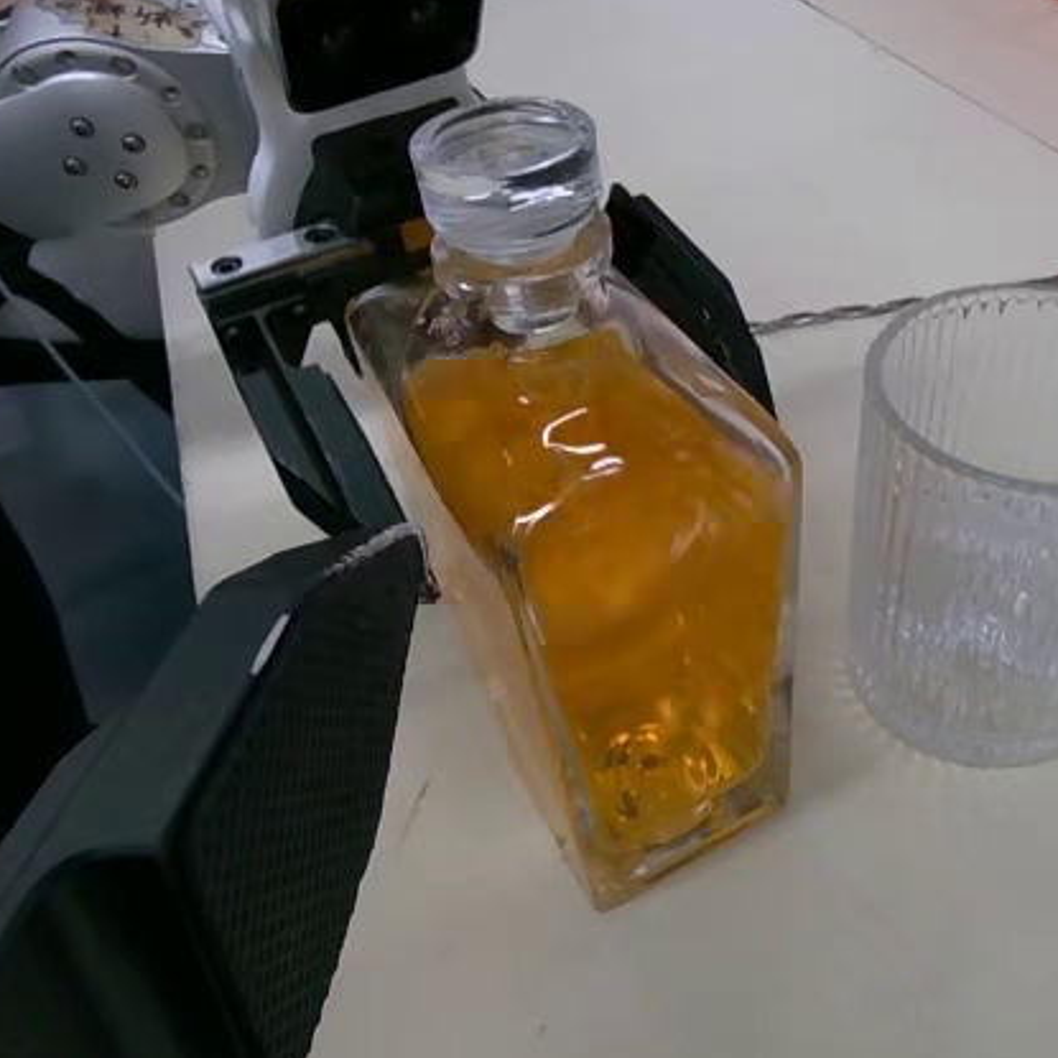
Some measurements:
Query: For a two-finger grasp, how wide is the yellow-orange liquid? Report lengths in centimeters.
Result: 4.8
